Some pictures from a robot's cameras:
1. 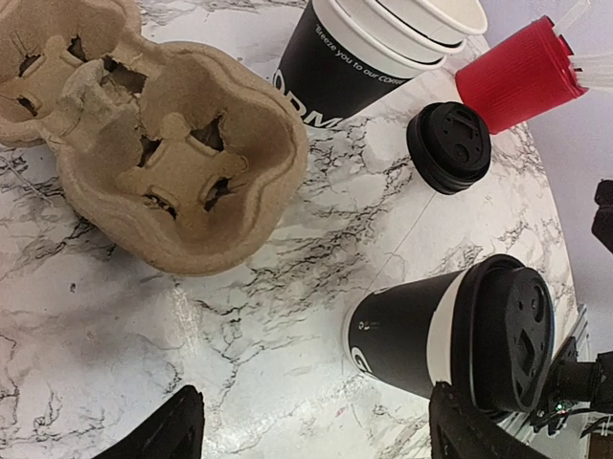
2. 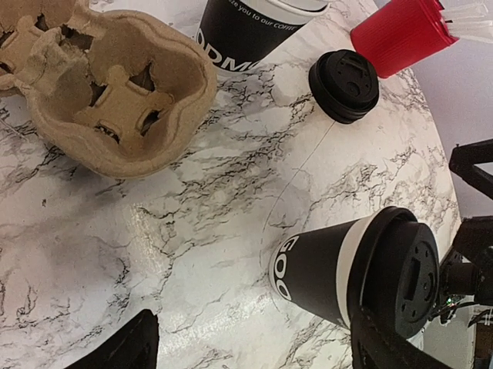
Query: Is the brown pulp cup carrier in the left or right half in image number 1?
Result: Left.
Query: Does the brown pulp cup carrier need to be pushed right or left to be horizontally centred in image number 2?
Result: Right.
